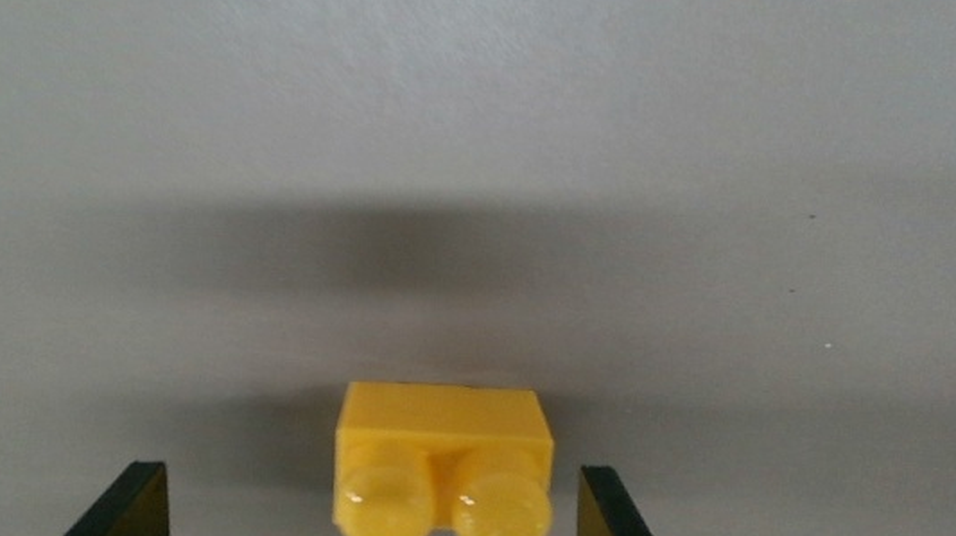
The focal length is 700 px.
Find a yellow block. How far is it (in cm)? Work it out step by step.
Position in the image: (442, 470)
Edges: (335, 466), (551, 476)
Span in pixels = sqrt((551 - 335)^2 + (476 - 466)^2) = 216 px
Actual span ≈ 6.4 cm
Distance = focal length * actual span / span in pixels = 700 * 6.4 / 216 = 20.7 cm
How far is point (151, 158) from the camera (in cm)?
22.5
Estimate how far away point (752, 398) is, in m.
0.238
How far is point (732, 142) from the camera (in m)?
0.225
